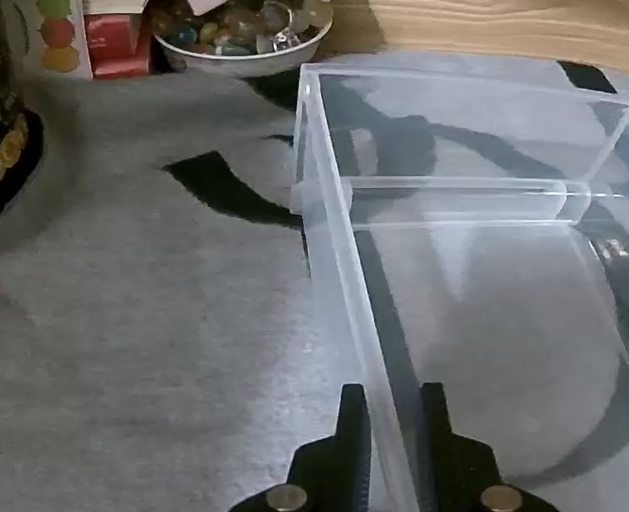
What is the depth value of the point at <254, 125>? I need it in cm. 25.8 cm
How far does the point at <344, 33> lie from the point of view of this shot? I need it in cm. 35.1 cm
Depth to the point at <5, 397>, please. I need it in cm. 16.6 cm
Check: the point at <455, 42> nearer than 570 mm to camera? yes
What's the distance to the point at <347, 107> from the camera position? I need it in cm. 19.3 cm
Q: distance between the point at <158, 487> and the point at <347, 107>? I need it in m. 0.155 m
